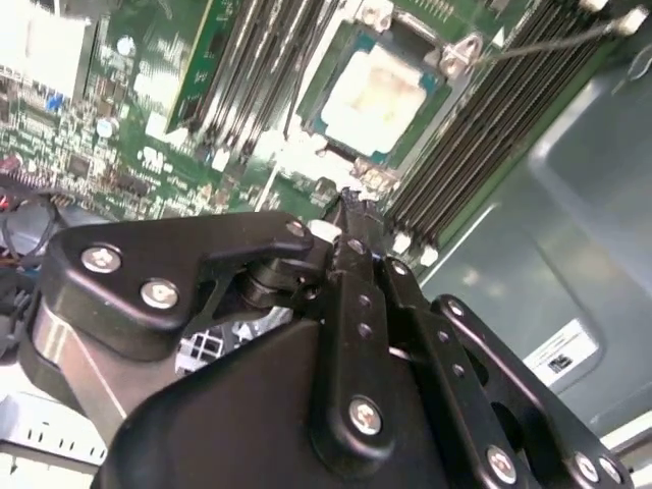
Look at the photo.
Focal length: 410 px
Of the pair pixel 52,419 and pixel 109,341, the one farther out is pixel 52,419.
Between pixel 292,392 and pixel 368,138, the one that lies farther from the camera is pixel 368,138.
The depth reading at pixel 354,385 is 7 cm.
